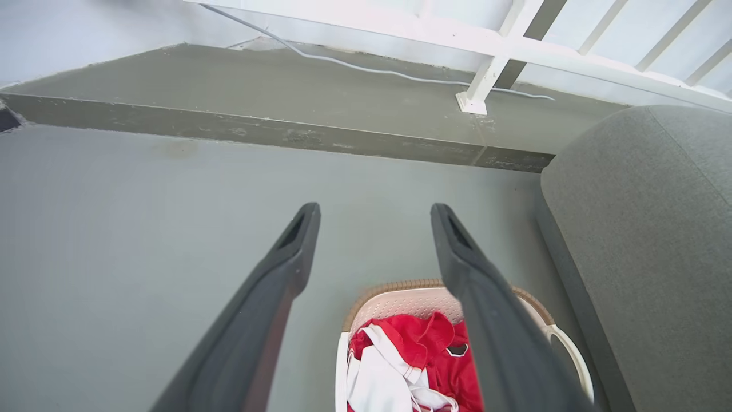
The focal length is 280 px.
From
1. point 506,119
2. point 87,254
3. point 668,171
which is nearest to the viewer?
point 668,171

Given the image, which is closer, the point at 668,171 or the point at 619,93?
the point at 668,171

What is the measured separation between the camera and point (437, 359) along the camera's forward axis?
0.40 m

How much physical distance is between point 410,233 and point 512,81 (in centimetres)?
62.7

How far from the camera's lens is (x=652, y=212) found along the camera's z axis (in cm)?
35.8

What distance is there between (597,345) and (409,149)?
488mm

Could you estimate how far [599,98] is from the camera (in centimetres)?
93.1

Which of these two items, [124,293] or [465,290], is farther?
[124,293]

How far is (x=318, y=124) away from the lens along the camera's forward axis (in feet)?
1.93

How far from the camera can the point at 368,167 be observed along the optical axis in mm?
641

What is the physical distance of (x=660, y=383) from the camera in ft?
1.05

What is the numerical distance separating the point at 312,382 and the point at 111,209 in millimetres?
449

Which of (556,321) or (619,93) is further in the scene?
(619,93)

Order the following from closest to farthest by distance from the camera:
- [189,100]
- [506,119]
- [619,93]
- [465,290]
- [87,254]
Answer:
[465,290] → [87,254] → [189,100] → [506,119] → [619,93]

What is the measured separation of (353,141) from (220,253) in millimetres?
344

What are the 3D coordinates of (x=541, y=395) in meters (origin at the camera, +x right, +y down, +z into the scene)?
(0.032, 0.036, 0.049)

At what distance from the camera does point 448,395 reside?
374 millimetres

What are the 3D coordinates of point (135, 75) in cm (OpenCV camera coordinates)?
(-48.3, -25.5, 57.2)

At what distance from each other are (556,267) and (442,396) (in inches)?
15.54

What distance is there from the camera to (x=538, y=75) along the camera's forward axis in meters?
0.86

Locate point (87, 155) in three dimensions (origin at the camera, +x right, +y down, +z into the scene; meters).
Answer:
(-0.540, -0.079, 0.525)

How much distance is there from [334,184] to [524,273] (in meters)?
0.42

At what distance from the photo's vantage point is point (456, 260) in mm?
80
